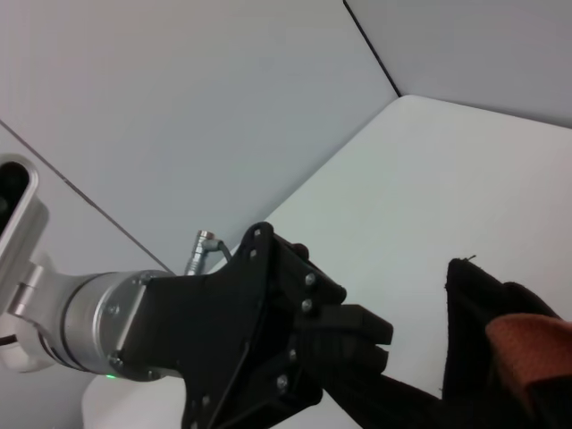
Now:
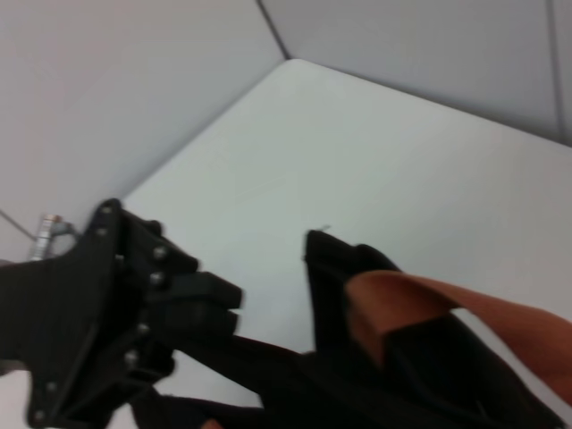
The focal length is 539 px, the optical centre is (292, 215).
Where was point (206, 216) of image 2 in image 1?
[322, 247]
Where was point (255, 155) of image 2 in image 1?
[368, 188]
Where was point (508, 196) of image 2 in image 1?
out of view
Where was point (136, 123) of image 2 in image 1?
[257, 163]
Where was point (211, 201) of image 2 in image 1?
[326, 233]
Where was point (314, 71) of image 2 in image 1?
[427, 105]
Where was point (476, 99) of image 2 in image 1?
out of view
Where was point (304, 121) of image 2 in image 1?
[417, 152]
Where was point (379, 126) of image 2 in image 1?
[496, 153]
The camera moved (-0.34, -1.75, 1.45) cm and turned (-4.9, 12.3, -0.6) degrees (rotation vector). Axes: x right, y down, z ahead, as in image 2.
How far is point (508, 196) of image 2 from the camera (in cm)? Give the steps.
Same point in image 1: out of view, so can't triangulate
Depth by eye ≈ 44.2 cm
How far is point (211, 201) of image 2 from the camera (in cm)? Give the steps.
Same point in image 1: (326, 233)
Lens distortion: small
With the camera's turn undone = (326, 233) rotated by (4.9, -12.3, 0.6) degrees = (210, 186)
Disparity in y = 186 − 201 = -15 px
Pixels from centre = 186 − 215 = -29 px
Depth = (focal length × move down − pixels from centre × move ahead) / disparity = (539 × (-1.75) − (-29) × 1.45) / (-15) = (-943.25 − (-42.05)) / (-15) = -901.2 / (-15) = 60.1 cm
